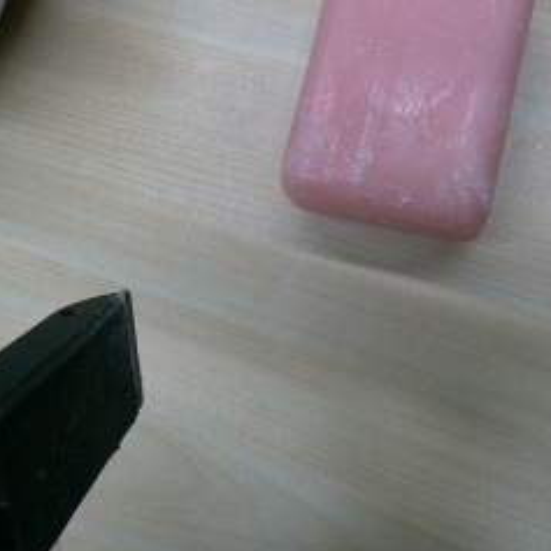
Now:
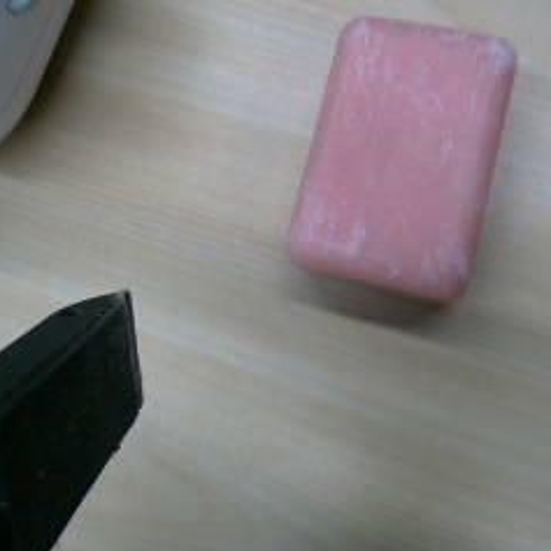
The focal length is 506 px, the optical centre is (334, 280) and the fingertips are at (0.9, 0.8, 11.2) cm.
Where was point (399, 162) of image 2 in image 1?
[409, 75]
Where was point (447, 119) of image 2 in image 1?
[463, 25]
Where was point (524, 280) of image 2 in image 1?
[549, 217]
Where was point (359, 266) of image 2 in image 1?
[364, 193]
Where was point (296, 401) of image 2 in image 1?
[295, 358]
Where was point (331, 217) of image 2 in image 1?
[332, 138]
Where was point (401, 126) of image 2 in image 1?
[409, 35]
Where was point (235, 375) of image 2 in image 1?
[226, 330]
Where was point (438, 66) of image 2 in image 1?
out of view
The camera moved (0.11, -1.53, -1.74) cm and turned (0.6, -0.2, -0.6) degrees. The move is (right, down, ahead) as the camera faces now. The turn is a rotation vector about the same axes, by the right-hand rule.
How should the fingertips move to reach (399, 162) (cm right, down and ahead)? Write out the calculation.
Match in image 1: (409, 75)
Lens distortion: small
Corrected for the turn = (409, 75) rotated by (-0.6, 0.2, 0.6) degrees = (413, 82)
Parallax in y = 82 - 162 = -80 px
Pixels from centre = 82 - 280 = -198 px
Depth = (focal length * move down - pixels from centre * move ahead) / parallax = (506 * (-1.53) - (-198) * (-1.74)) / (-80) = (-774.18 - 344.52) / (-80) = -1118.7 / (-80) = 14.0 cm
Right of the camera = (x - centre x) * depth / focal length = (399 - 334) * 14.0 / 506 = 1.8 cm
Down from the camera = (y - centre y) * depth / focal length = (162 - 280) * 14.0 / 506 = -3.3 cm
Offset = (right, down, depth) - fingertips = (1.8, -3.3, 14.0) - (0.9, 0.8, 11.2) = (0.9, -4.1, 2.8) cm
Is that point where the fingertips would close? no
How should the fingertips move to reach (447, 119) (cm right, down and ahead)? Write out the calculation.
Match in image 1: (463, 25)
Lens distortion: small
Corrected for the turn = (463, 25) rotated by (-0.6, 0.2, 0.6) degrees = (467, 33)
Parallax in y = 33 - 119 = -86 px
Pixels from centre = 33 - 280 = -247 px
Depth = (focal length * move down - pixels from centre * move ahead) / parallax = (506 * (-1.53) - (-247) * (-1.74)) / (-86) = (-774.18 - 429.78) / (-86) = -1203.96 / (-86) = 14.0 cm
Right of the camera = (x - centre x) * depth / focal length = (447 - 334) * 14.0 / 506 = 3.1 cm
Down from the camera = (y - centre y) * depth / focal length = (119 - 280) * 14.0 / 506 = -4.5 cm
Offset = (right, down, depth) - fingertips = (3.1, -4.5, 14.0) - (0.9, 0.8, 11.2) = (2.2, -5.3, 2.8) cm
Is that point where the fingertips would close? no
